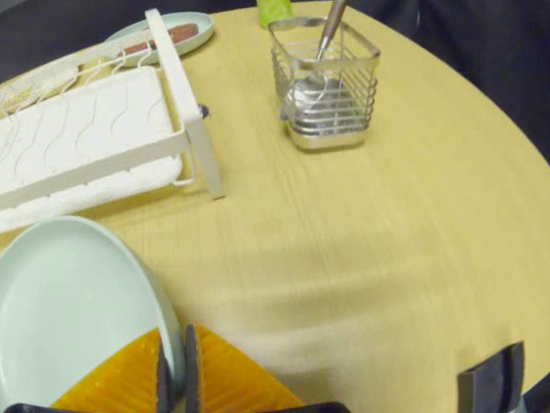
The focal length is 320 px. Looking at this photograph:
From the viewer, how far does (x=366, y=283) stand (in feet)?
0.681

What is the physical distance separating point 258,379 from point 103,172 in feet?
0.580

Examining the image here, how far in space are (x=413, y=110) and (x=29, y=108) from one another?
52.8 centimetres

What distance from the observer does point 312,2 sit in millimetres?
589

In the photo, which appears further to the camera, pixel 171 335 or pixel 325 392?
pixel 325 392

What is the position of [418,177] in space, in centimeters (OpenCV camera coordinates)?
(13.3, -2.9, 26.4)

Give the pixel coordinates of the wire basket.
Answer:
(325,84)

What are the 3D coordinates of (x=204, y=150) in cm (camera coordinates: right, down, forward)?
(-4.6, -4.3, 20.6)

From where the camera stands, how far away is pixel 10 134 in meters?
0.326

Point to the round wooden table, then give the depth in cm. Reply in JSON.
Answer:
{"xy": [376, 236], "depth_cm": 23.0}

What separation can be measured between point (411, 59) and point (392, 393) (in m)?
0.460

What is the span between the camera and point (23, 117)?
1.137ft

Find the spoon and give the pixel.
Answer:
[326,37]

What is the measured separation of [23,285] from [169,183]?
0.151 metres

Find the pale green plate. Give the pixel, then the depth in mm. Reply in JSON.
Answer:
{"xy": [58, 314], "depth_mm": 158}

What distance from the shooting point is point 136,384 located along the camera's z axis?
0.083 metres

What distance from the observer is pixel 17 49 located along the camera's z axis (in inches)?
18.75

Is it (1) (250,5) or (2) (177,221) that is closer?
(2) (177,221)

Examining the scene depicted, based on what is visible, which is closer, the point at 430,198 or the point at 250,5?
the point at 430,198

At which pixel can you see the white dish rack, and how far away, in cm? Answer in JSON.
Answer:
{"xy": [54, 143], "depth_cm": 30.2}

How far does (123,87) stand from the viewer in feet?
1.196

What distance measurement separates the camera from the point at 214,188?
24.2cm
